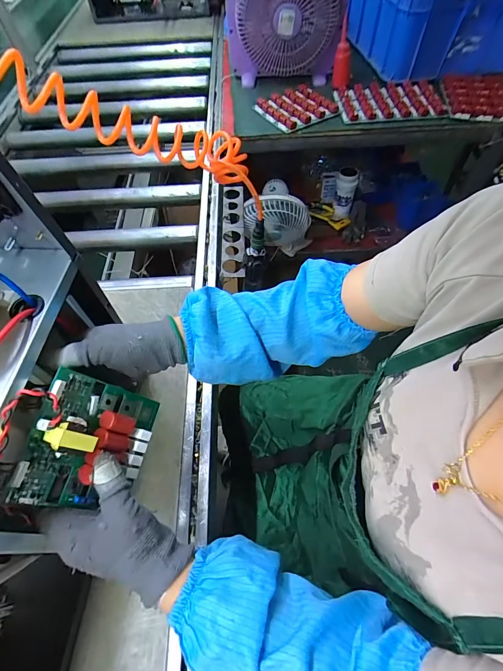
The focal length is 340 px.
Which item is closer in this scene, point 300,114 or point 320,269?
point 320,269

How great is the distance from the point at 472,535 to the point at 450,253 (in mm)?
187

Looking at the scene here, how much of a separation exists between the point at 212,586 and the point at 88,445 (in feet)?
0.519

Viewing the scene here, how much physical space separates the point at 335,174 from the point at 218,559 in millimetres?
1262

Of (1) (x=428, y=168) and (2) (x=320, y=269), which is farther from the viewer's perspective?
(1) (x=428, y=168)

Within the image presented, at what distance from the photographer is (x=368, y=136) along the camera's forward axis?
2.844 feet

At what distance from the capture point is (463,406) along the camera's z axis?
0.228 m

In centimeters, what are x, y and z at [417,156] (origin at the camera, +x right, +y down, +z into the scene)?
(60.7, -65.3, 125.1)

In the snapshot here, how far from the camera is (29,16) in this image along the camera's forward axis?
1.889m

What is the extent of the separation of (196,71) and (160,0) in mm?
509

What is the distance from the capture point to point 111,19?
1340 mm

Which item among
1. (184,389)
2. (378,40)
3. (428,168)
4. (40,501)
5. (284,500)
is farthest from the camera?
(428,168)

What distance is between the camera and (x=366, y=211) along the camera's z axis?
1.183m

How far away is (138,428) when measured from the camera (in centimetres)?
35.7

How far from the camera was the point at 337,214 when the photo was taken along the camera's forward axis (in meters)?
1.212

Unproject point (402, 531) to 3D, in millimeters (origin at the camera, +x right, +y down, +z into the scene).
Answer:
(109, 141, 245)

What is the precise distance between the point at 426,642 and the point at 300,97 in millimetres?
1056

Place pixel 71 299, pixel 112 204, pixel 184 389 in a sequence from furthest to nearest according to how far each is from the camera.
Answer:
1. pixel 112 204
2. pixel 184 389
3. pixel 71 299

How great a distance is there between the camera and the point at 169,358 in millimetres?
380

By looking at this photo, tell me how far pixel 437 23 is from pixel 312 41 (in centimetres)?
29.3

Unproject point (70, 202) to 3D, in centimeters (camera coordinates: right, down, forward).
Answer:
(-43.6, -32.0, 82.4)

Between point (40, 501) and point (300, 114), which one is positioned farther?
point (300, 114)

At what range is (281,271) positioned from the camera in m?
1.199
